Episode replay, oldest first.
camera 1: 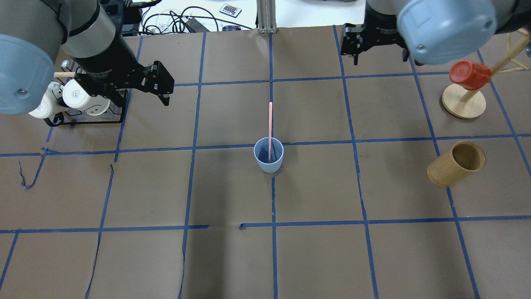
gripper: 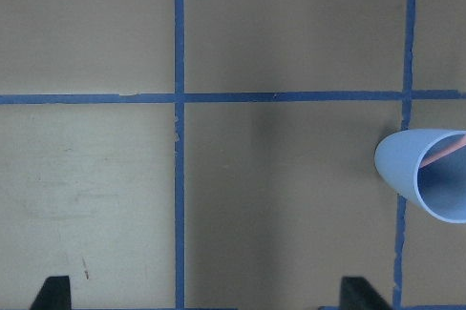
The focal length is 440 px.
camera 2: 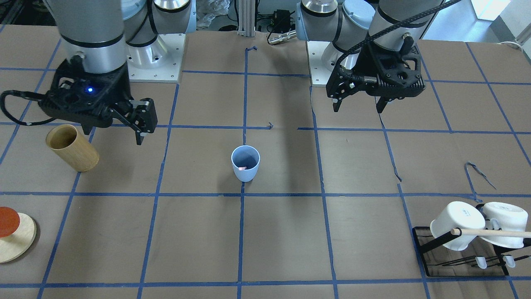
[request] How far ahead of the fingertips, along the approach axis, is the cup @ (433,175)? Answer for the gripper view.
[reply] 30.0 centimeters
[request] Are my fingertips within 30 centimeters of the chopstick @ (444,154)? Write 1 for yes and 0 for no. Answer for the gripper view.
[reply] 0
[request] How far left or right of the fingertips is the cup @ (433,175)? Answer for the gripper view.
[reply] 26.5 centimeters right
